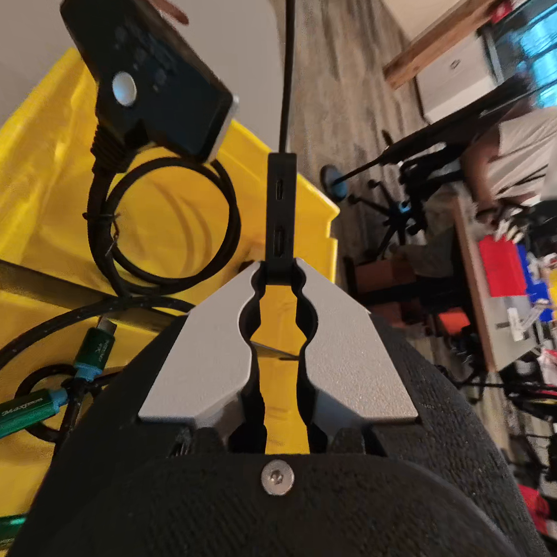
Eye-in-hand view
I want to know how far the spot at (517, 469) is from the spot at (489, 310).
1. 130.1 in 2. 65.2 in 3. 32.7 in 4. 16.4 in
1
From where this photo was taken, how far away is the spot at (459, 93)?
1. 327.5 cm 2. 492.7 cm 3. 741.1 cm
1
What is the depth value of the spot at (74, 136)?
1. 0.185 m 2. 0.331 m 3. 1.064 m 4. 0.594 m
1
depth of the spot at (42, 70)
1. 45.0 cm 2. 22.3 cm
2
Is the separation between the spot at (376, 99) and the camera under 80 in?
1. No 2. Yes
1
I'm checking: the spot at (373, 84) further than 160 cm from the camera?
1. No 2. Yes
2
